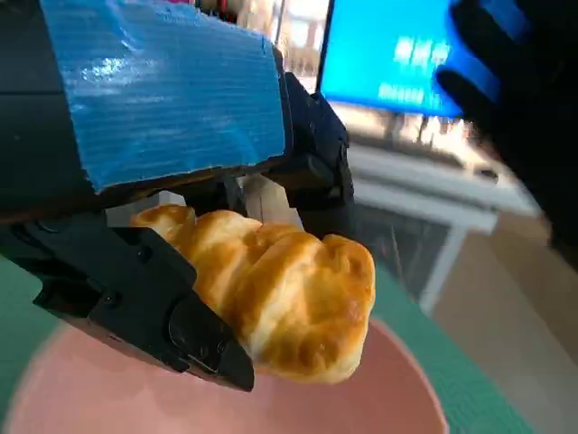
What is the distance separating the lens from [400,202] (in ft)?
3.213

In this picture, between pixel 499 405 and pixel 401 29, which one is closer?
pixel 499 405

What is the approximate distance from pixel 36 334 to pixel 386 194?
85.2cm

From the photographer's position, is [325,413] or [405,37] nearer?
[325,413]

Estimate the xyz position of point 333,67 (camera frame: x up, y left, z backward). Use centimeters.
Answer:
(45.8, -13.9, -106.6)

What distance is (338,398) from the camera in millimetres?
231

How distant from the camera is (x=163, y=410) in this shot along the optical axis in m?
0.210

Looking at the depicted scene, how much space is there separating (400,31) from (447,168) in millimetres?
422

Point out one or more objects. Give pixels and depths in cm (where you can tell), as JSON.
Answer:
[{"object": "croissant", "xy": [289, 299]}, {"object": "pink bowl", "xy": [397, 398], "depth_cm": 20.2}]

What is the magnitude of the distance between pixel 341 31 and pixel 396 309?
906 mm

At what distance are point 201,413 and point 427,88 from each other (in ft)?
3.530

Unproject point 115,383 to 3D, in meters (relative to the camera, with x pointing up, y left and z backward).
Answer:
(-0.088, 0.093, -0.188)

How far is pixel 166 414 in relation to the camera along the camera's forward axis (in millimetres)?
211

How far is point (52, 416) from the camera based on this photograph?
148 mm

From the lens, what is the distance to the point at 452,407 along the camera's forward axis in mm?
296

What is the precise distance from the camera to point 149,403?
0.205 m

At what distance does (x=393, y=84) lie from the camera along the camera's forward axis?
3.473ft

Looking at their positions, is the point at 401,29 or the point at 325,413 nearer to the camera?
the point at 325,413
